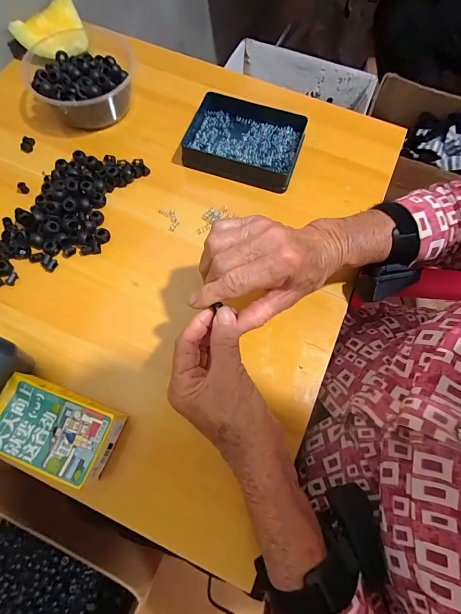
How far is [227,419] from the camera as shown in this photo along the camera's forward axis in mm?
224

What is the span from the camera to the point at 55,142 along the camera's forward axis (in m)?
0.440

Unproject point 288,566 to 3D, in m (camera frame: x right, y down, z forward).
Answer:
(0.039, 0.173, 0.211)

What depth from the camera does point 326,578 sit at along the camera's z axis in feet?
0.696

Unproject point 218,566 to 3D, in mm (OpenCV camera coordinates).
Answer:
(-10, 218, 267)

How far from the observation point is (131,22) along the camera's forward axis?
777 mm

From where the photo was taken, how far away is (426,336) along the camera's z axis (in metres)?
0.283

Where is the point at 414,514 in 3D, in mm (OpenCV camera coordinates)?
(123, 139, 212)

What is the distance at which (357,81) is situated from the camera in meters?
0.866

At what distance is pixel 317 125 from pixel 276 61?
2.046 feet

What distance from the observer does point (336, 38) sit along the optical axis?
1079mm

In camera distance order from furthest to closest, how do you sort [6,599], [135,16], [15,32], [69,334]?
[135,16] → [6,599] → [15,32] → [69,334]

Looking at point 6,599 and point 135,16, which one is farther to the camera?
point 135,16

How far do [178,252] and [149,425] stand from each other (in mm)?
198

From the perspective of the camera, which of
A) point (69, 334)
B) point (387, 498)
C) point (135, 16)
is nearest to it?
point (387, 498)

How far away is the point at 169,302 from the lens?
36.5cm

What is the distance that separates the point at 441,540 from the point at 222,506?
0.166 m

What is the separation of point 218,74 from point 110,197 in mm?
268

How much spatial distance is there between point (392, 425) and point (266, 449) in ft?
0.368

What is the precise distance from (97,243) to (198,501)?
0.978ft

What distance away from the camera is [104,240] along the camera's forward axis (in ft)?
1.259

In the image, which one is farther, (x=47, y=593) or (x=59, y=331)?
(x=47, y=593)

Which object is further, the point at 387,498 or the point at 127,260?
the point at 127,260
